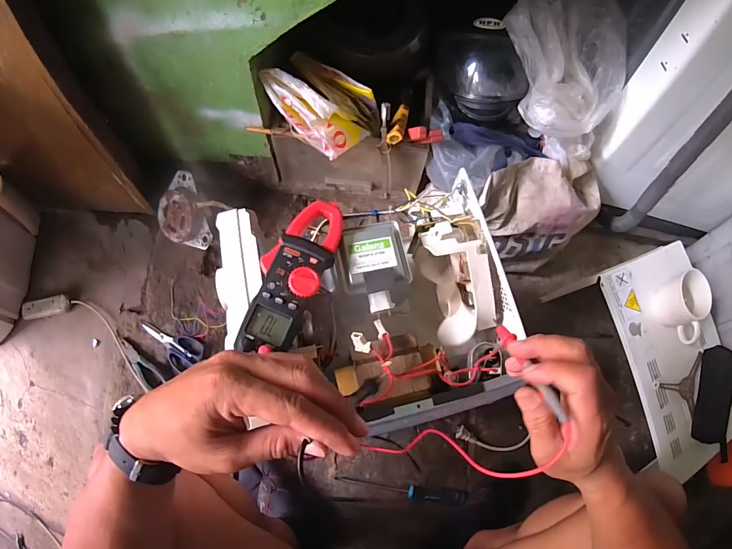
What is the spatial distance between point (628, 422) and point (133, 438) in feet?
3.31

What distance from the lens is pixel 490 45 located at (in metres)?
0.64

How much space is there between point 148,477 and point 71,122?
0.68 m

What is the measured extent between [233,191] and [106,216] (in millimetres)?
409

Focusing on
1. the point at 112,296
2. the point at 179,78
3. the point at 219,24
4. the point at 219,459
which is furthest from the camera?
the point at 112,296

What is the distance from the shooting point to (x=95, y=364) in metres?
0.80

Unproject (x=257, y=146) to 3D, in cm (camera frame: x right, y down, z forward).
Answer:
(-22.2, -25.7, 76.7)

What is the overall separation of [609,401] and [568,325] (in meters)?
0.67

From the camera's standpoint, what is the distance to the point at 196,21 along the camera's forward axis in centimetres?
47.0

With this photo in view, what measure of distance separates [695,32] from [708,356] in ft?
1.91

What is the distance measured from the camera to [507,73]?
26.03 inches

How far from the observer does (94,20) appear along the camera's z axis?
424mm

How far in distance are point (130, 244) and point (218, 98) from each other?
0.49m

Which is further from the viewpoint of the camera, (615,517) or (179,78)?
(179,78)

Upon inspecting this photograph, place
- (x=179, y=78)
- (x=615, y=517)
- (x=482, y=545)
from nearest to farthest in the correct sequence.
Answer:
1. (x=615, y=517)
2. (x=482, y=545)
3. (x=179, y=78)

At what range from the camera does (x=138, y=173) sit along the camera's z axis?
2.749 feet

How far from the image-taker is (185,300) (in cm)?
84.9

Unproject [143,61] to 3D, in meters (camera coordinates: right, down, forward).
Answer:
(-0.397, -0.366, 0.555)

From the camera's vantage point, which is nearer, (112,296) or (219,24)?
(219,24)

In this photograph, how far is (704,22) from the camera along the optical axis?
1.084ft

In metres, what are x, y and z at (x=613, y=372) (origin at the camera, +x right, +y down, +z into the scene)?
(0.588, 0.244, 0.814)

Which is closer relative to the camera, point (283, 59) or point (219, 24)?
point (219, 24)

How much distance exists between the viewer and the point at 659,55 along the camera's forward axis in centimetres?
45.3
